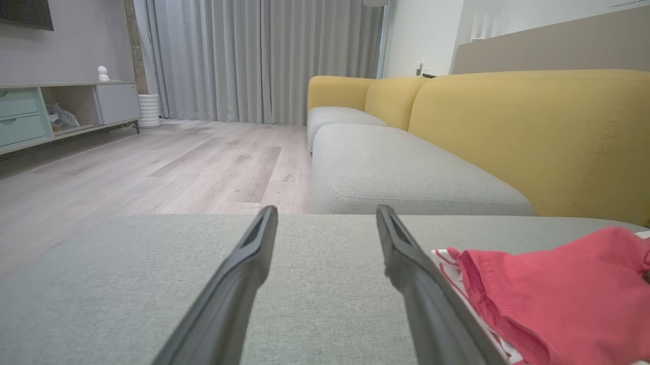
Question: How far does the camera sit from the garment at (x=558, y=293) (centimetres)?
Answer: 20.1 centimetres

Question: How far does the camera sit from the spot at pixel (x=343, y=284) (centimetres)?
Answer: 25.1 centimetres

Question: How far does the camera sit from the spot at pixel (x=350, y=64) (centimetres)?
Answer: 334.0 centimetres

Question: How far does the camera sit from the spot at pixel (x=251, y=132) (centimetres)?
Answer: 285.7 centimetres

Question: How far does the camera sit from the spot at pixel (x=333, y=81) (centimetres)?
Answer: 264.5 centimetres

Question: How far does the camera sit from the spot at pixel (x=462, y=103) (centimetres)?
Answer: 105.6 centimetres

